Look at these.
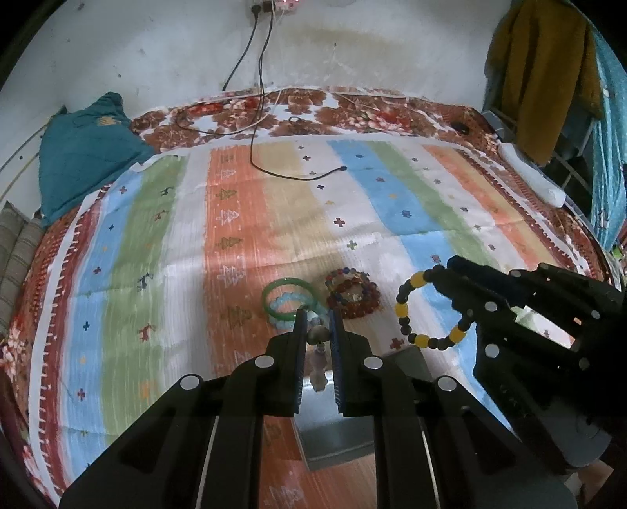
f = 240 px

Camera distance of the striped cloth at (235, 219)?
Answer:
40.1 cm
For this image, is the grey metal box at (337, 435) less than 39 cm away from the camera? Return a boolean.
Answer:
true
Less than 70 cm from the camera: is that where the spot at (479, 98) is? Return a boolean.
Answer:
false
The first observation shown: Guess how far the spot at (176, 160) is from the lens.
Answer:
51.0 cm
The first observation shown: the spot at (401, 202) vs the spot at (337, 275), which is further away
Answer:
the spot at (401, 202)
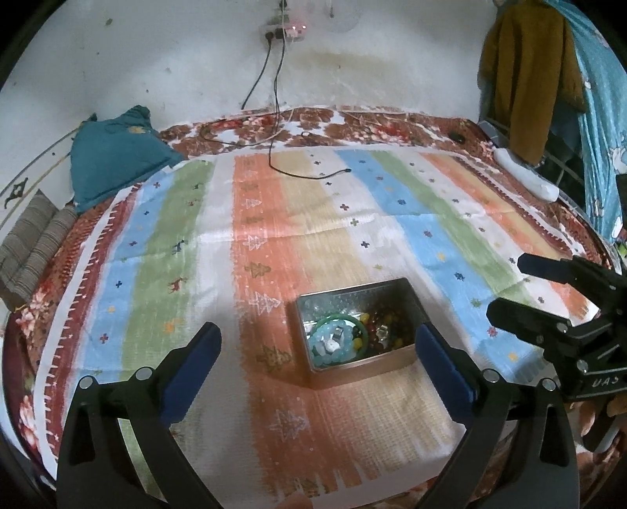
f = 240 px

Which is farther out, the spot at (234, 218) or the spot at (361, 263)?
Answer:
the spot at (234, 218)
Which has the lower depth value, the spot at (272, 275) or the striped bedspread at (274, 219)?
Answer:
the spot at (272, 275)
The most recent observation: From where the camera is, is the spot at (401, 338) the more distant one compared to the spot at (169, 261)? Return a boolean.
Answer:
false
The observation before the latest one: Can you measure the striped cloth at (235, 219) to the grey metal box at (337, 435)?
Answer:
36.2 cm
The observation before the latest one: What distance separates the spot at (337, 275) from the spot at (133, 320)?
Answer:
31.3 cm
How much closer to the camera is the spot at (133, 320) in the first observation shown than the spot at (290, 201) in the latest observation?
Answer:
25.0 cm
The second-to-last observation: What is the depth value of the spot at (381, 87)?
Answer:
83.9 cm
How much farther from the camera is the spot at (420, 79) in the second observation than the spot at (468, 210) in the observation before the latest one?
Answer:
38.5 cm
